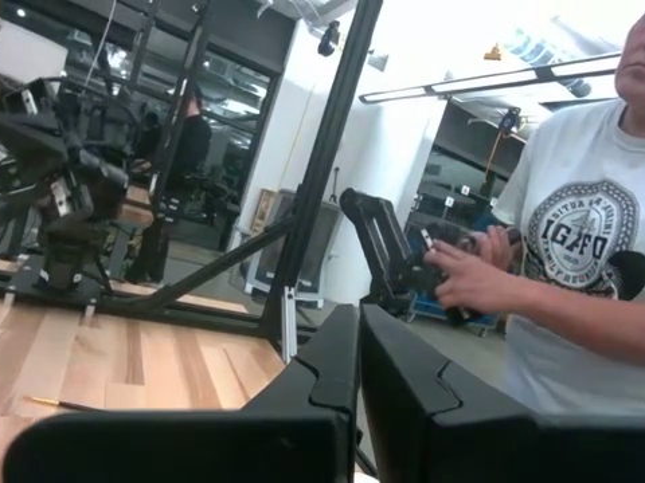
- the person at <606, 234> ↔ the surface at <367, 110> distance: 382 centimeters
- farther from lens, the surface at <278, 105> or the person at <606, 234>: the surface at <278, 105>
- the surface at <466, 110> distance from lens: 476 centimeters
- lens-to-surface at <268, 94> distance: 454 centimeters
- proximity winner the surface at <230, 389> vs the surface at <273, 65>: the surface at <230, 389>
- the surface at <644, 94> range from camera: 62 centimeters
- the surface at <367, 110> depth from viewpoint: 425 centimeters
